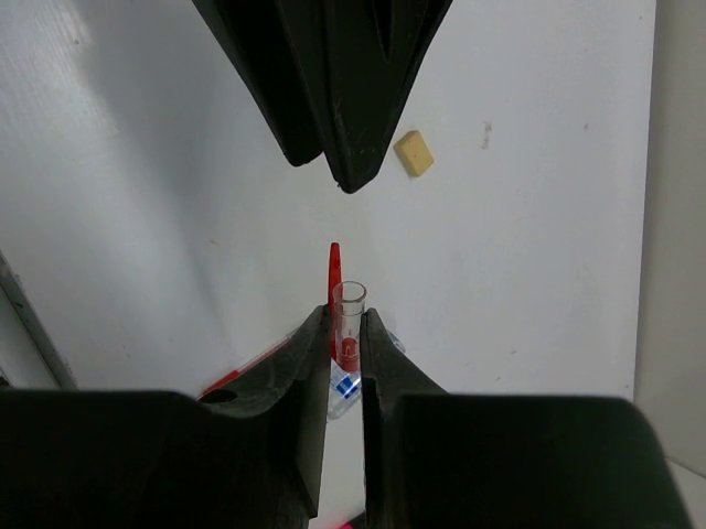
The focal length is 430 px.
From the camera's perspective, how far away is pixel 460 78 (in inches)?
15.12

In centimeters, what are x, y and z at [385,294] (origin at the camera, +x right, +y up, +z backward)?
(2.1, -3.0, -39.3)

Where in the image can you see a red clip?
(334, 267)

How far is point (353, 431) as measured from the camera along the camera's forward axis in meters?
0.409

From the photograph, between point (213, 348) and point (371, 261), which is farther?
point (371, 261)

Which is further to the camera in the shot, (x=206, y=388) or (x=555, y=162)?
(x=555, y=162)

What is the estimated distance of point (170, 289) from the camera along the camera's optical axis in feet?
0.952

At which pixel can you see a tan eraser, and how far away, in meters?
(414, 153), 0.361 meters

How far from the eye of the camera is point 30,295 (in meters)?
0.249

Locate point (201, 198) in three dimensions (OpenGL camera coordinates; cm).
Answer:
(-10.8, 4.2, -28.8)

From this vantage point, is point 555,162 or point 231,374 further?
point 555,162

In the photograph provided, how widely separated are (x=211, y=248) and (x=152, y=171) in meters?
0.062

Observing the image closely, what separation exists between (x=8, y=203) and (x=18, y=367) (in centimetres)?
10.0

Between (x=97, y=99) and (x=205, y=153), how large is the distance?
2.58 inches

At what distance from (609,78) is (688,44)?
116 millimetres

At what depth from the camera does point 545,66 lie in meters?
0.440

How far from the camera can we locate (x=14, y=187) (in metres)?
0.234

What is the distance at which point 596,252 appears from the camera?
0.577 metres

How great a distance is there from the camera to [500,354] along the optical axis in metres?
0.511
